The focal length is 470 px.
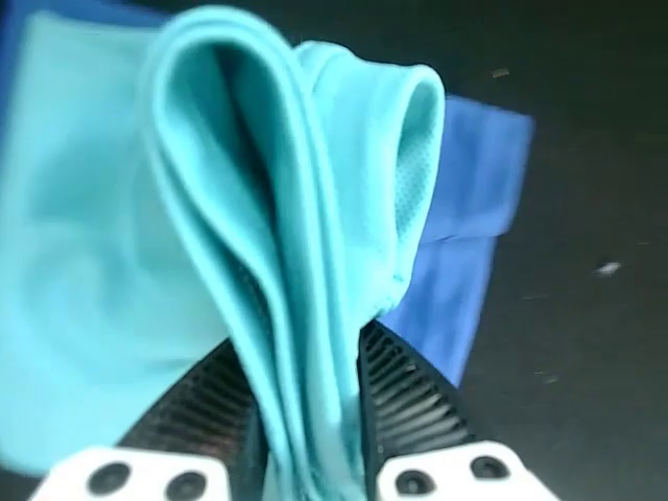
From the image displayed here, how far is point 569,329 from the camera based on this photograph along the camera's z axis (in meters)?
0.244

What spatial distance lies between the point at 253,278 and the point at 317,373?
1.00 inches

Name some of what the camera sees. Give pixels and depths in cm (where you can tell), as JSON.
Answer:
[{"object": "blue shirt", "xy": [476, 199], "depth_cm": 22.1}, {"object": "turquoise shirt", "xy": [261, 187]}]

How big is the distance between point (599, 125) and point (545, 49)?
0.048 m

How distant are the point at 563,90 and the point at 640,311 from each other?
0.413 ft

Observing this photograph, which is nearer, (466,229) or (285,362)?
(285,362)

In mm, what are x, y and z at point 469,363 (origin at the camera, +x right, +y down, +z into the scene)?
(68, 58, 229)

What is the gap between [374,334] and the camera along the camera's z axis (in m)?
0.114

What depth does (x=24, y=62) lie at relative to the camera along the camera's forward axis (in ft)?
0.529

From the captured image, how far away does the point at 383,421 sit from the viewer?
3.46 inches

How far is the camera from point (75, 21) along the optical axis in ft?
0.539

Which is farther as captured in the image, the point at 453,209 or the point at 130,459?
the point at 453,209

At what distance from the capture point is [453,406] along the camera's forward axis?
0.092 metres

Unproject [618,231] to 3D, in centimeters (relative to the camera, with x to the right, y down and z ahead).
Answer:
(15.0, -0.7, 24.6)

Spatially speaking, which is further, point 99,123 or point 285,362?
point 99,123

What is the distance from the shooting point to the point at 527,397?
0.241m

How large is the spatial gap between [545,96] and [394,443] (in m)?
0.199

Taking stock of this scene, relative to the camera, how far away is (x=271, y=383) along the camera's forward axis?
0.332 ft
